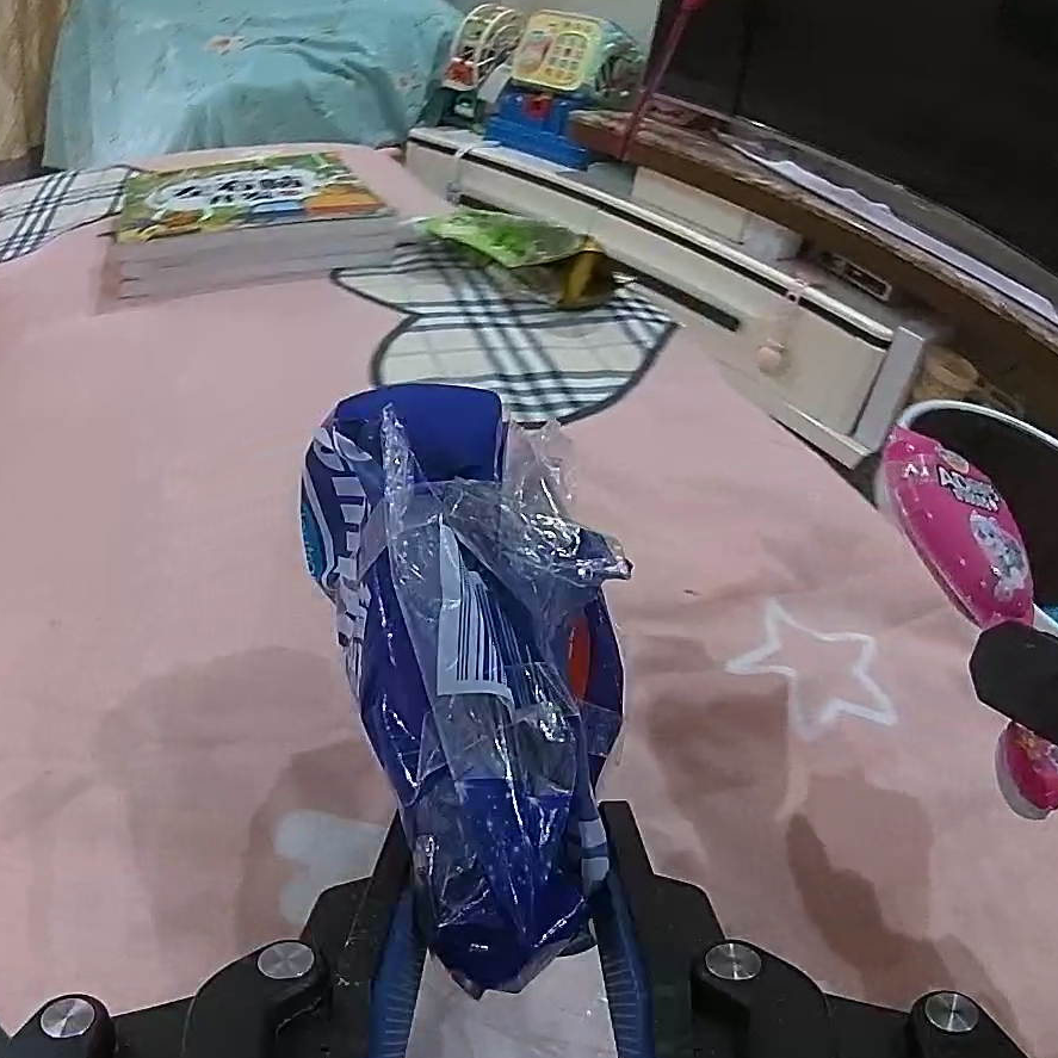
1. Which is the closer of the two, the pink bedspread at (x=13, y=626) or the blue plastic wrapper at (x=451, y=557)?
That's the blue plastic wrapper.
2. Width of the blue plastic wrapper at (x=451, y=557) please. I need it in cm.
Maybe 4.0 centimeters.
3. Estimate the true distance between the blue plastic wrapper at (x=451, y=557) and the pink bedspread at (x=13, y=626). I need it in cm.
That's roughly 16.1 centimeters.
